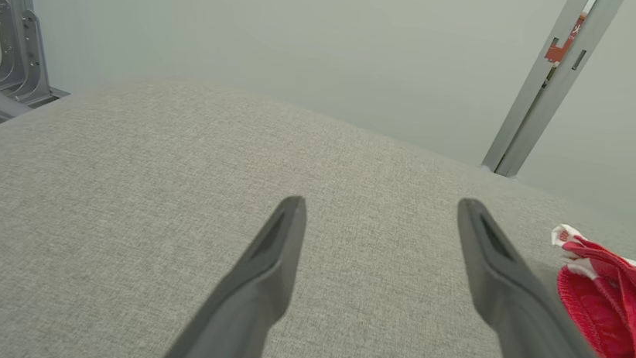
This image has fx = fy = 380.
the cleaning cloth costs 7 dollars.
I need to know which is nearer the camera, the spot near 576,50 or pixel 303,165. Pixel 303,165
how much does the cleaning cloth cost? the cleaning cloth costs 7 dollars.
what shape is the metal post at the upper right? long, straight and narrow
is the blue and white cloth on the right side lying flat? the cloth on the right is actually red and white, and it's bunched up rather than flat.
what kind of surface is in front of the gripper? it's a grey, fabric-like surface with a plain pale wall behind it.
